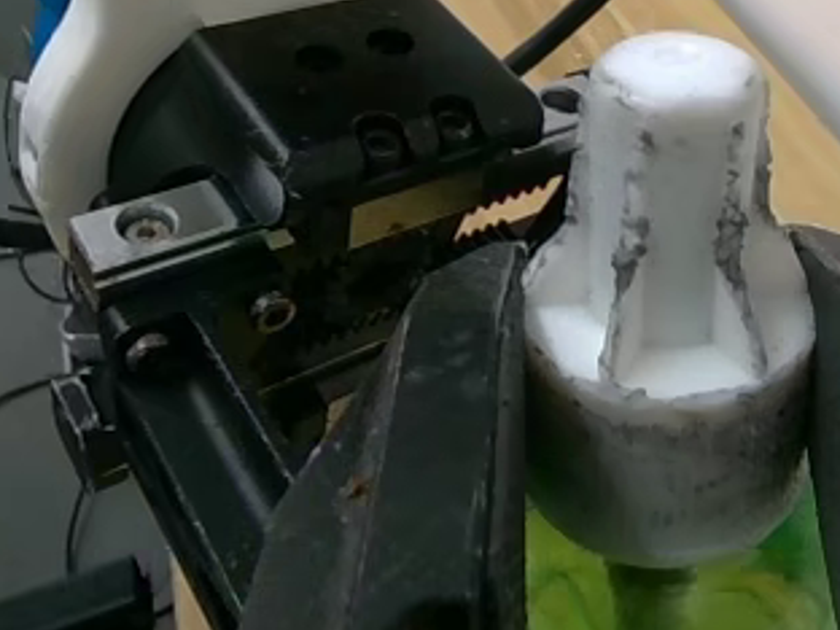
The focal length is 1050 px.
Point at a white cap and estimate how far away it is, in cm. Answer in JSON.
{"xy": [666, 289], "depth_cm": 8.2}
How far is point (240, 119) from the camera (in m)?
0.12
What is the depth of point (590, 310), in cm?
8.5
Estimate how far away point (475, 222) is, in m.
0.15
